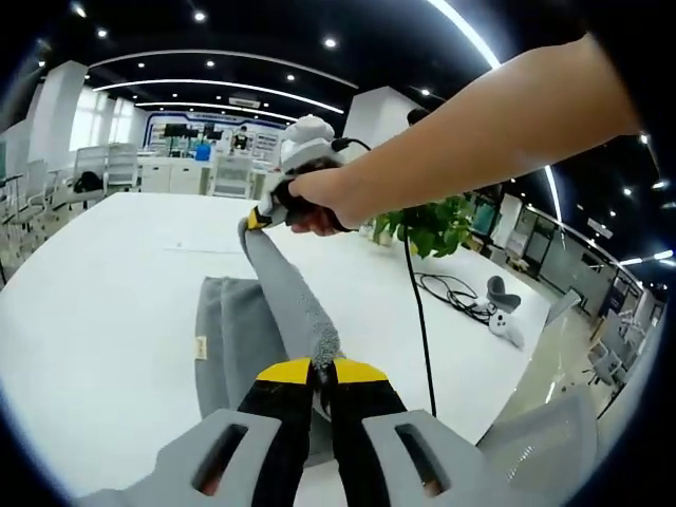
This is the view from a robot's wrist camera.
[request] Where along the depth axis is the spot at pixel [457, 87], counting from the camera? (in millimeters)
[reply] Estimated at 2164 mm.
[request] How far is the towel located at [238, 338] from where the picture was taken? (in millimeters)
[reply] Somewhere near 282 mm.
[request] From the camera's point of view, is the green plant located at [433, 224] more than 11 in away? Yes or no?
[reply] yes
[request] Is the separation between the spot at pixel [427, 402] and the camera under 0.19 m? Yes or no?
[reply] no
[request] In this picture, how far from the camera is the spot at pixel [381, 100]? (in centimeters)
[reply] The depth is 289.7 cm.
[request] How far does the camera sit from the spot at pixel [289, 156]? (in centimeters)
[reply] Estimated at 25.9 cm.
